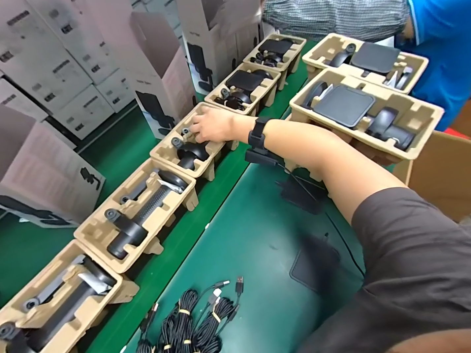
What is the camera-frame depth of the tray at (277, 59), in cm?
77.0
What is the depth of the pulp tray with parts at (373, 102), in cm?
40.2
